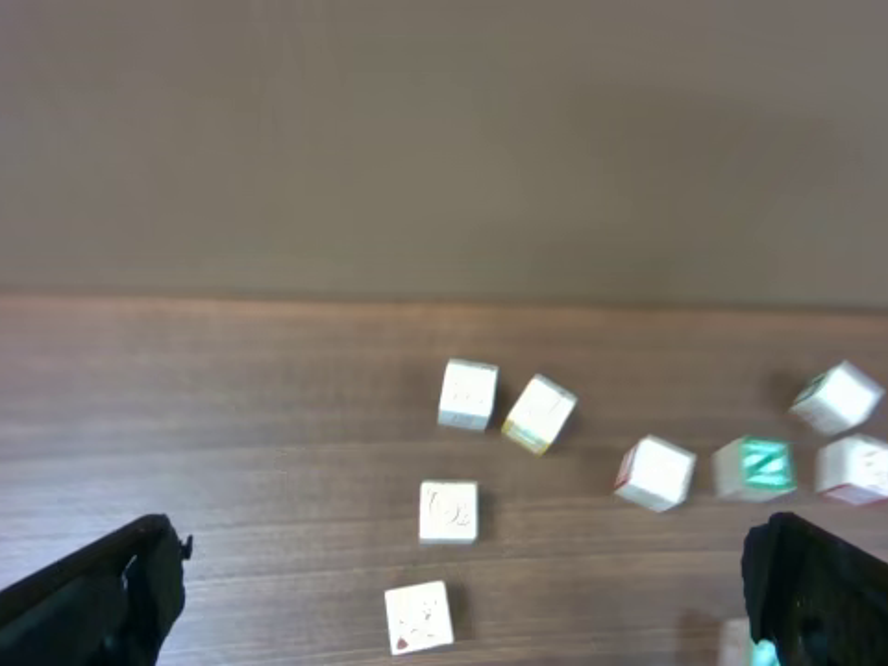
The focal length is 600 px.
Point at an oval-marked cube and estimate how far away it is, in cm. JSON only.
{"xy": [861, 461], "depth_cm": 35.2}
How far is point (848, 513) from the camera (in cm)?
36.8
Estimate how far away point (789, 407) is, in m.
0.40
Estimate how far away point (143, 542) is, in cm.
8.6
